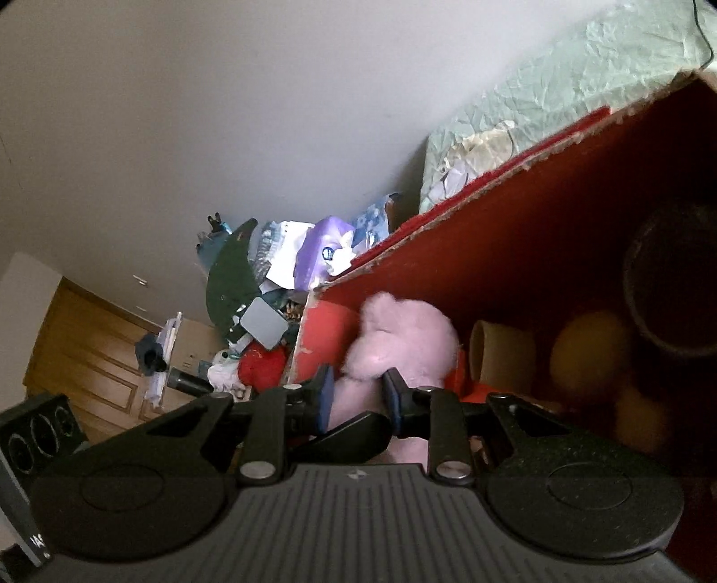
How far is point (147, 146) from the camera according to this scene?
0.53 meters

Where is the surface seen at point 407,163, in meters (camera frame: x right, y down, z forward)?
(0.067, -0.227, 0.519)

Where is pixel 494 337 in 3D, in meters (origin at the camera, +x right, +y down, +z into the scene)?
(0.076, 0.022, 0.189)

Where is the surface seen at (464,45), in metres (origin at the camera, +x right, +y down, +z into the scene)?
(0.128, -0.332, 0.328)

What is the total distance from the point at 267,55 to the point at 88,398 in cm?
202.1

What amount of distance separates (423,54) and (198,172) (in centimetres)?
49.2

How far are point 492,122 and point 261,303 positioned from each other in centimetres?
41.2

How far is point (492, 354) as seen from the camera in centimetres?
18.5

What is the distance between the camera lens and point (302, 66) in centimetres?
39.4

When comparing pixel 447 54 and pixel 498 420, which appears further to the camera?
pixel 447 54

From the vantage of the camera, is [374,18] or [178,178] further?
[178,178]

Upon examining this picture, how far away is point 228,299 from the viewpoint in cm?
52.6

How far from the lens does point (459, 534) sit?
0.133ft

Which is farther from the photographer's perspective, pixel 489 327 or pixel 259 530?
pixel 489 327

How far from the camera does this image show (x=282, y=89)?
1.409ft

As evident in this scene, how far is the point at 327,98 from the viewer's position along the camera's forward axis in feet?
1.43

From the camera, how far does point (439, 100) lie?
1.342 feet

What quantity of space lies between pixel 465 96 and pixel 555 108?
141 millimetres

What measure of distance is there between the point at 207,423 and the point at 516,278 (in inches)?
7.33

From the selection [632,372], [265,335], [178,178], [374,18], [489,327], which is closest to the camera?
[632,372]

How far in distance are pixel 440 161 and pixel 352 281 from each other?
299 mm

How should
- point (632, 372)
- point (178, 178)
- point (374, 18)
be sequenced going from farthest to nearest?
point (178, 178) → point (374, 18) → point (632, 372)

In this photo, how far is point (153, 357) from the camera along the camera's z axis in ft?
2.49
